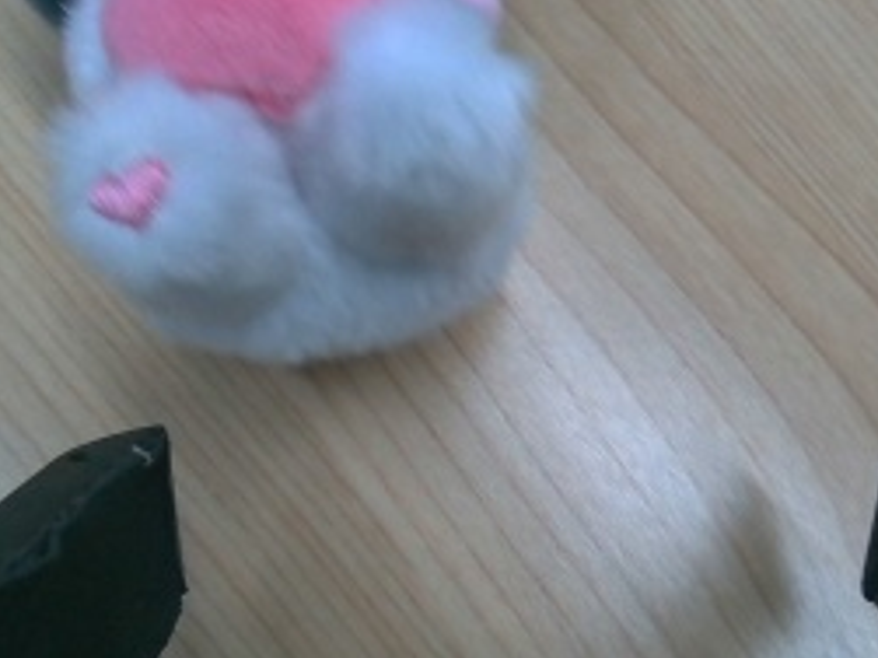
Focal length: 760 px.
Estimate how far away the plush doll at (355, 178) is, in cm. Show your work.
True size ≈ 4.7 cm
Opposite edges: (57, 178), (526, 178)
Apparent size = 526 − 57 = 469 px
Distance from the camera = focal length × true size ÷ apparent size = 760 × 4.7 ÷ 469 = 7.6 cm
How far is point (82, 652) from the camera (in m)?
0.068
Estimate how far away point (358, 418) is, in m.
0.118
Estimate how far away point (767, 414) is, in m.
0.119
